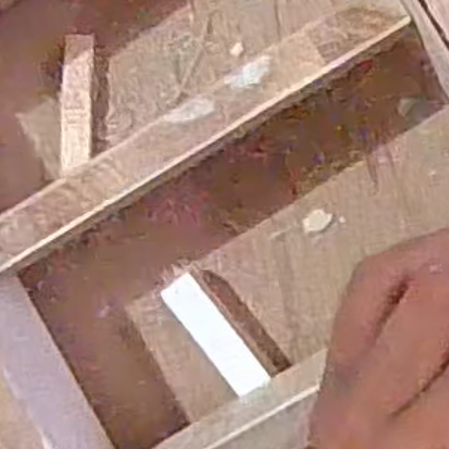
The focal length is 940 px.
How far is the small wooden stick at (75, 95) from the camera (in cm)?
37.9
